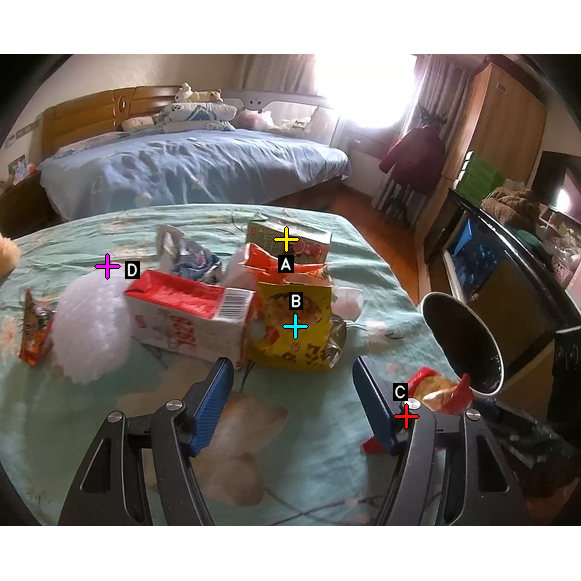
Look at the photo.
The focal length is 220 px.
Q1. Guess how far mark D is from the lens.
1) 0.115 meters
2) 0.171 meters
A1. 1)

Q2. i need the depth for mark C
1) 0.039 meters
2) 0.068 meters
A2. 2)

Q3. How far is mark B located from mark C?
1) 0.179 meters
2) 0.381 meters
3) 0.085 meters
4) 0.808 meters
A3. 3)

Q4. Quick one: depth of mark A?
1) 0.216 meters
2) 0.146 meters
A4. 1)

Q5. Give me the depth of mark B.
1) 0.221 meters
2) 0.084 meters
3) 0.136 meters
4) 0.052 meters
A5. 3)

